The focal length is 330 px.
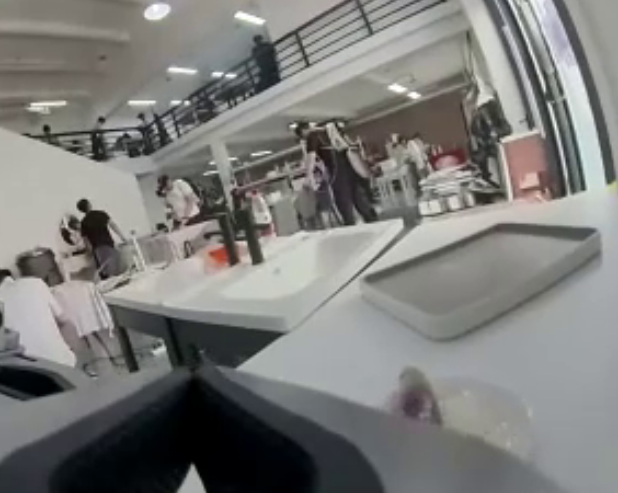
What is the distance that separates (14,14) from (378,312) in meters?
6.259

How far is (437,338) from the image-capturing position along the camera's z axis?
45.1 cm

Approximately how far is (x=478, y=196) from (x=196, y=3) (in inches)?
210.15

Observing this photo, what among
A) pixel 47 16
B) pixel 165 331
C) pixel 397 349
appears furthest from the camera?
pixel 47 16

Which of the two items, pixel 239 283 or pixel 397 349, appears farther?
pixel 239 283

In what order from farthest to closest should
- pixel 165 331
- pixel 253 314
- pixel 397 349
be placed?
1. pixel 165 331
2. pixel 253 314
3. pixel 397 349

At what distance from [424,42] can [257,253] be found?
5056 millimetres

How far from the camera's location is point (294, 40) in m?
5.161

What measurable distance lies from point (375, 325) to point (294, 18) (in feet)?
19.193

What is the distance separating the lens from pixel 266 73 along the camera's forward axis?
5.490 metres

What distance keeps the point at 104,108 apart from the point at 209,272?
661.2 cm

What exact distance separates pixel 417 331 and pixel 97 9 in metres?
6.529

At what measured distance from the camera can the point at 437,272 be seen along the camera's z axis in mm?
639

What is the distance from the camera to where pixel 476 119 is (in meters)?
3.724

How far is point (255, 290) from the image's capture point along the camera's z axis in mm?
809

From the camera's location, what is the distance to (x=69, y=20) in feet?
12.513

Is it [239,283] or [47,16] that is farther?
[47,16]

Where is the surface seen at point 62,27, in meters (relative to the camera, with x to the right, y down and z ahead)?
(-3.888, -3.741, 3.748)

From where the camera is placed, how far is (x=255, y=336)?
0.629 meters

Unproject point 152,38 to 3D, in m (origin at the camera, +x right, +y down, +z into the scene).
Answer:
(-2.712, -3.950, 4.974)

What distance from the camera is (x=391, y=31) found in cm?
460.5

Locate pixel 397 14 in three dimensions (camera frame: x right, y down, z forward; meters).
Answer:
(1.581, -3.454, 4.574)

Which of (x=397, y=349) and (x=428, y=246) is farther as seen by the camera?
(x=428, y=246)
